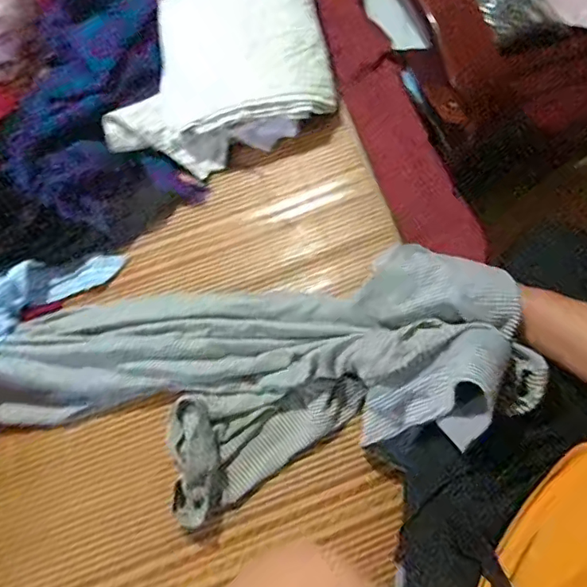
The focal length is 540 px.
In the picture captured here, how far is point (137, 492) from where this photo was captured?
651mm

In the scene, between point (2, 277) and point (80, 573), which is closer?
point (80, 573)

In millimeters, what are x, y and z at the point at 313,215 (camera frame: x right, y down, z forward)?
(29, -107, 723)

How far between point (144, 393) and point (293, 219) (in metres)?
0.275

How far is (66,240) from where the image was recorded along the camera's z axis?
736 millimetres

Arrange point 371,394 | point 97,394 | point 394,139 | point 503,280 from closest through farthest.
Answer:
point 503,280
point 371,394
point 97,394
point 394,139

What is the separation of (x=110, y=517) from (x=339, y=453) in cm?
25.2

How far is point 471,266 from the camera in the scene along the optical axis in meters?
0.535

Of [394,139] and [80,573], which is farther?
[394,139]

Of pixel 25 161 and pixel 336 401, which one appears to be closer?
pixel 336 401

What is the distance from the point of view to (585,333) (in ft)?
1.471

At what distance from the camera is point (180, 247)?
0.751 meters

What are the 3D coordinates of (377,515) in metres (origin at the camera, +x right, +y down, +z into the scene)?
(0.092, 0.230, 0.598)

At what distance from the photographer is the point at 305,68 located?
72.8cm

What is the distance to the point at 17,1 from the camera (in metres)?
0.781

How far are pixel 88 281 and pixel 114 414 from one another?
0.563 feet

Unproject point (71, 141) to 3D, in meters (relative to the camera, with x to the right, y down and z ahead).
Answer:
(-0.289, -0.205, 0.742)

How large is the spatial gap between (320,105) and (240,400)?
0.387 meters

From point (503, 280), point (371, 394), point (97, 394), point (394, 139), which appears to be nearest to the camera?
point (503, 280)

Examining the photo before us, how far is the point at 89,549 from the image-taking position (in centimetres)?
64.1

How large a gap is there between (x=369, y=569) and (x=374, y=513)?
0.050 metres

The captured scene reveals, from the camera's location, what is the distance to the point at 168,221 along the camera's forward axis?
763mm

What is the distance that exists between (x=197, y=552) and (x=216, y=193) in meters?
0.429
